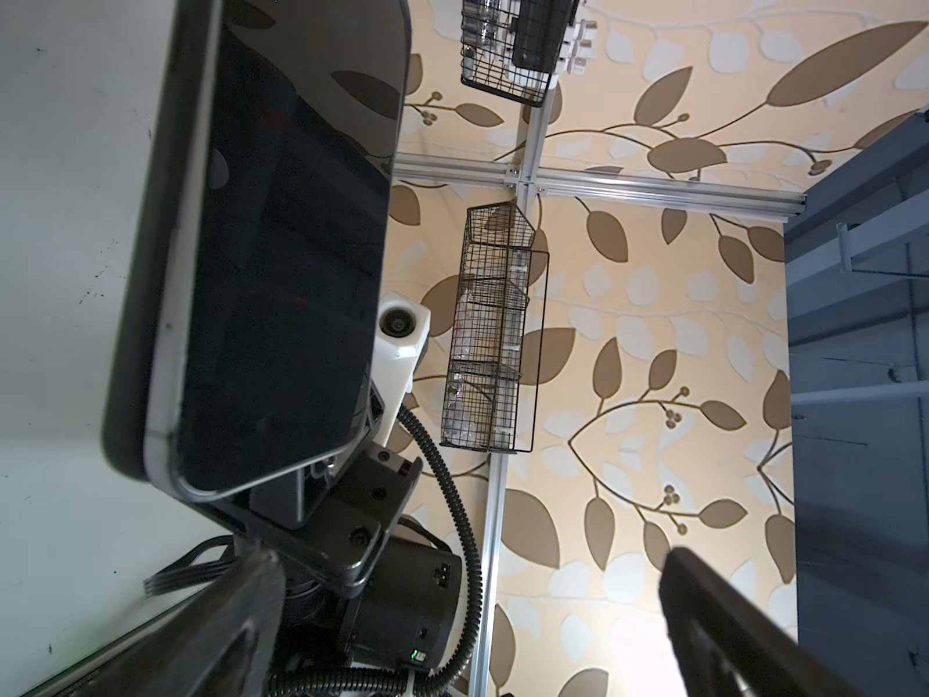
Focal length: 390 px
1. distance left right from fingers to the phone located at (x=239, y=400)?
5.1 cm to the left
2. How much farther forward along the approach axis is the phone than the fingertips?
1.2 cm
